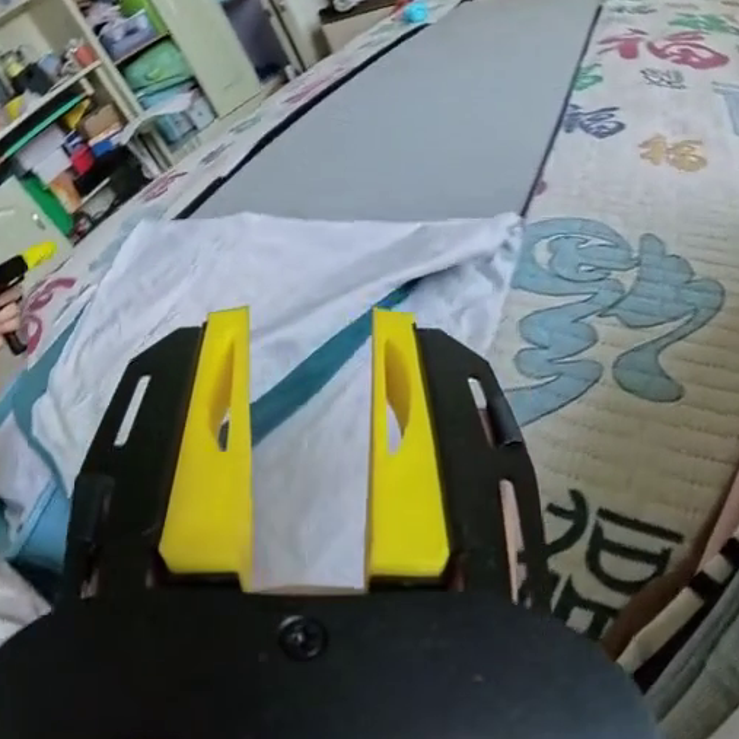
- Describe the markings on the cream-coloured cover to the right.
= It is decorated with Chinese-style characters in several colours, including blue, red and yellow.
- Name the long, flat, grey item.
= A grey board
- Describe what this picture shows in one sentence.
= A black and yellow gripper is held over a white and teal cloth lying at the end of a long grey board on a patterned bed cover, with cluttered shelves in the background.
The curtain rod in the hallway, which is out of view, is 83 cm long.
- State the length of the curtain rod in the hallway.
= The curtain rod in the hallway is 83 cm long.
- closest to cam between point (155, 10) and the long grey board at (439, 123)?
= long grey board at (439, 123)
